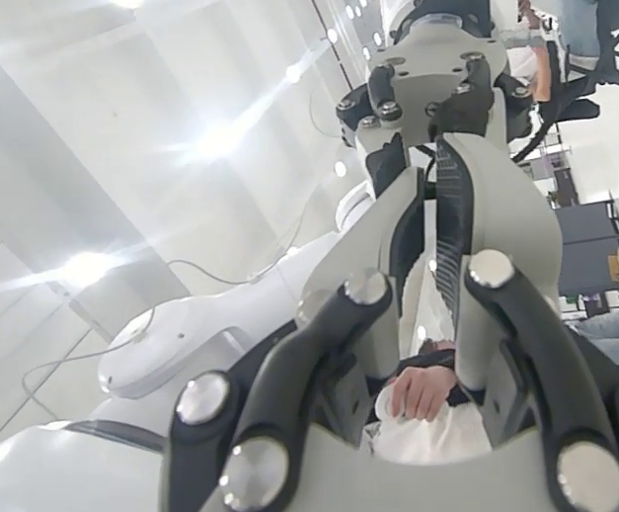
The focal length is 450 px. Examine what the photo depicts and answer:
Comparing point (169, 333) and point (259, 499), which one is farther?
point (169, 333)

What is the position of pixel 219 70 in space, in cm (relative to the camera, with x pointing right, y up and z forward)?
(-107.5, 231.3, 555.1)

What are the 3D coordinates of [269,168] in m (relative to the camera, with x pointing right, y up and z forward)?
(-0.486, 1.214, 6.154)

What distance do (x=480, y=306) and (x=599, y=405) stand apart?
26 millimetres

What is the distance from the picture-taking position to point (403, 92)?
187 millimetres

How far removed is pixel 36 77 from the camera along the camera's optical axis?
4393mm

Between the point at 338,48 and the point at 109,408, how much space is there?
23.257 ft

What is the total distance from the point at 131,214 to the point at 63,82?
1357 millimetres

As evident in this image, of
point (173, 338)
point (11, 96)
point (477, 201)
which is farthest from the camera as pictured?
point (11, 96)

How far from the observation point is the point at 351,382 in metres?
0.089

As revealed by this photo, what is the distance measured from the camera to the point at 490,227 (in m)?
0.099

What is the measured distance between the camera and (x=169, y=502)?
0.249 feet

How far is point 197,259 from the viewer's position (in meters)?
5.542

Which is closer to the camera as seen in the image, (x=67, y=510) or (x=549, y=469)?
(x=549, y=469)

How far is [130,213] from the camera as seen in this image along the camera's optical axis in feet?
16.350

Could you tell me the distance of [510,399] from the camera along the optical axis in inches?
3.19

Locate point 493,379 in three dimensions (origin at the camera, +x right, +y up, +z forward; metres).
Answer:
(0.038, -0.025, 0.089)

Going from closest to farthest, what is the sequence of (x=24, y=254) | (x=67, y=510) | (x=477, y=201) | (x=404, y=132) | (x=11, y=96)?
(x=477, y=201)
(x=404, y=132)
(x=67, y=510)
(x=11, y=96)
(x=24, y=254)

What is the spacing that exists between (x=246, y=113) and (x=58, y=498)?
5834 millimetres

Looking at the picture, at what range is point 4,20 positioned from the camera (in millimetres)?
4264

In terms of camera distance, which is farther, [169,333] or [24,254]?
[24,254]

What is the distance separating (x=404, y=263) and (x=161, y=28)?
5786 millimetres

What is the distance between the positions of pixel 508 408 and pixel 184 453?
0.177ft
